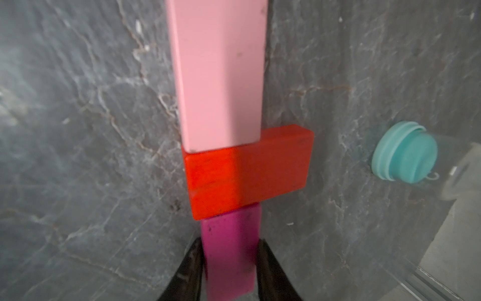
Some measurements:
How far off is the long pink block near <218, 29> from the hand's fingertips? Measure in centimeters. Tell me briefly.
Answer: The long pink block near <218, 29> sits 9.6 centimeters from the gripper's fingertips.
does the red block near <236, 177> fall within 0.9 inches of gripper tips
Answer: No.
